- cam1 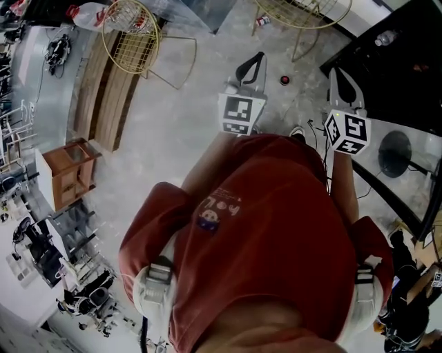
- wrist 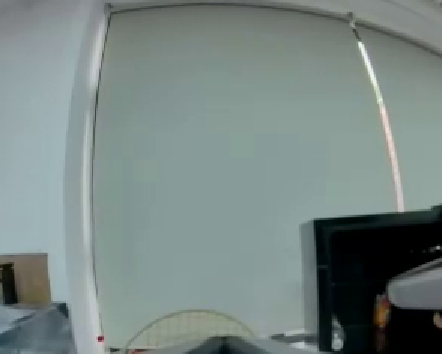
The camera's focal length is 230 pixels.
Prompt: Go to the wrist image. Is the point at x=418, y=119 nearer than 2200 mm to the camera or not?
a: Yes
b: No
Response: a: Yes

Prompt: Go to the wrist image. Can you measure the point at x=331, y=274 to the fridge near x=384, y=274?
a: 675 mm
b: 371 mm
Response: b: 371 mm

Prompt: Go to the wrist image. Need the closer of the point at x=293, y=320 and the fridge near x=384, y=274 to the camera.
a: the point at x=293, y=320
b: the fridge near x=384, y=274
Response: b: the fridge near x=384, y=274

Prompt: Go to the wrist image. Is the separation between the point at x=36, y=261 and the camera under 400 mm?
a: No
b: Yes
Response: a: No

